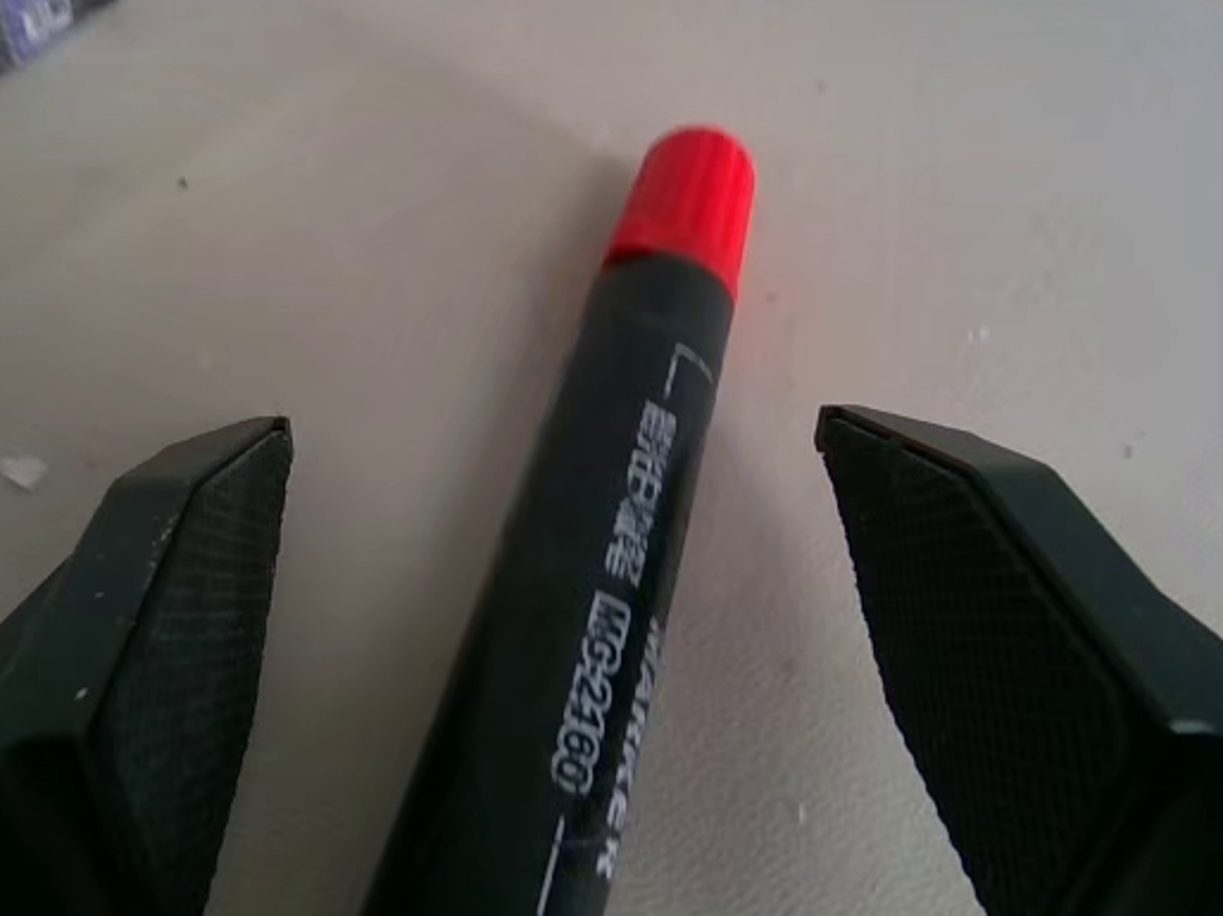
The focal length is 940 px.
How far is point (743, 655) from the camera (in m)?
0.10
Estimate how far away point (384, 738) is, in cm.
9.3
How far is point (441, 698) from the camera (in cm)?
8.8
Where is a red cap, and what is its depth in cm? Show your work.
Location: (693, 191)
Endpoints: (632, 186), (749, 222)
Size in the image = sqrt((749 - 632)^2 + (222 - 186)^2) = 122 px
Actual size ≈ 1.6 cm
Distance from the camera = focal length * actual size / size in the image = 940 * 1.6 / 122 = 12.3 cm
